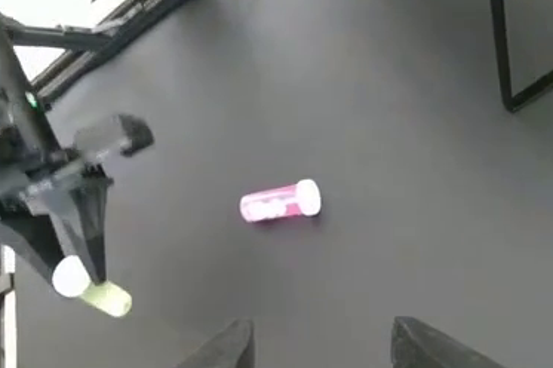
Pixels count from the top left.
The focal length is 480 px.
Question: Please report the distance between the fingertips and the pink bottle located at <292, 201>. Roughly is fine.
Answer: 27 centimeters

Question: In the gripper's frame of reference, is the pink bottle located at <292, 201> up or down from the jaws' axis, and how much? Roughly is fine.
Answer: down by 4 centimeters

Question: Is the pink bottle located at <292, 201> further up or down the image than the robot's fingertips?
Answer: up

